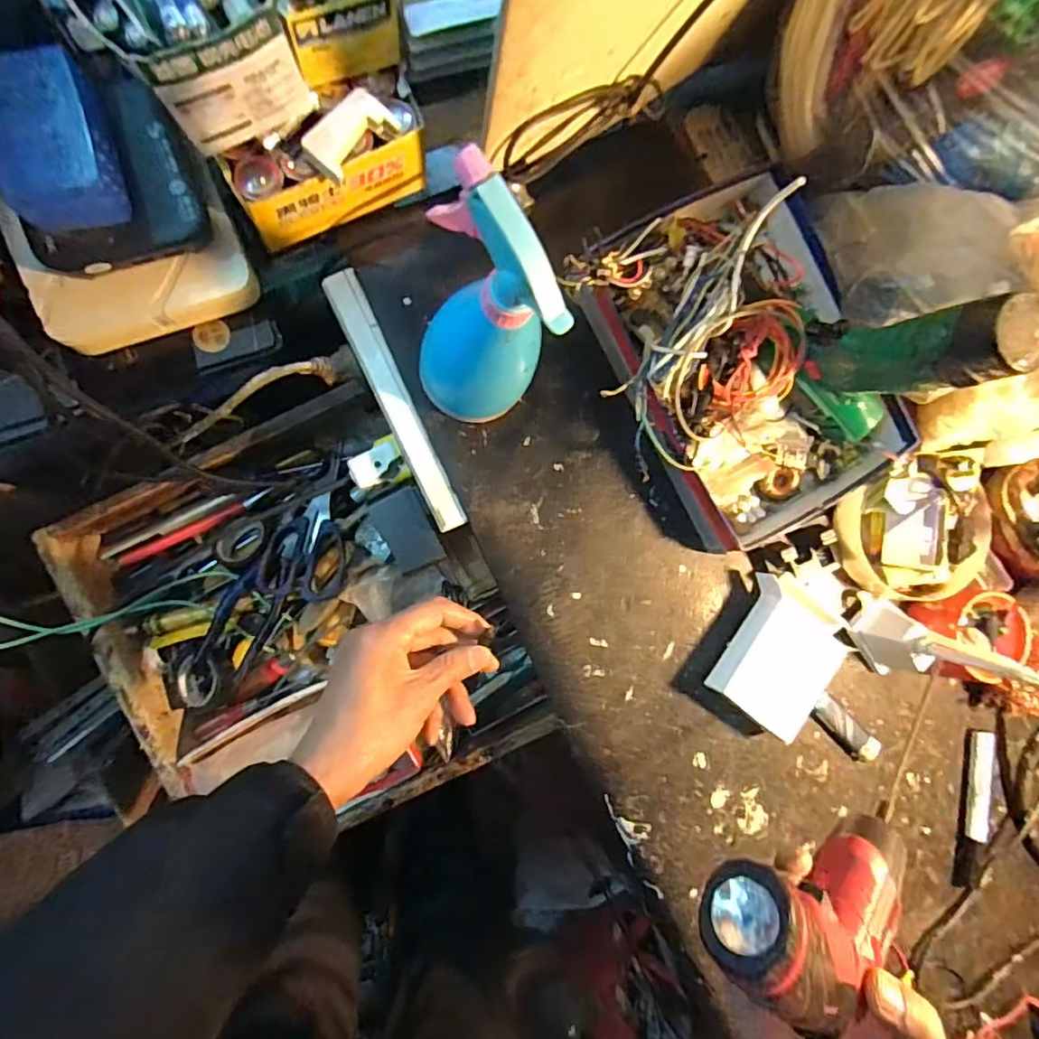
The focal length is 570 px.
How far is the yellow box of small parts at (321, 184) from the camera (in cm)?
41.6
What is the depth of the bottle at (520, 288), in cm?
36.7
